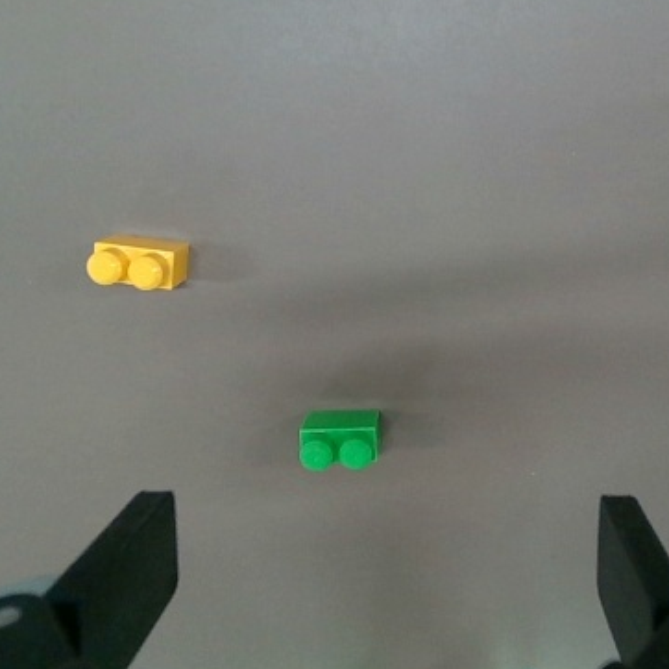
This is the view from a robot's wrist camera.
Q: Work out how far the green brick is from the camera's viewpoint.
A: 23.1 in.
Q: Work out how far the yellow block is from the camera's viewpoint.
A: 21.5 in.
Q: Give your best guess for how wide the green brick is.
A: 2.5 in.
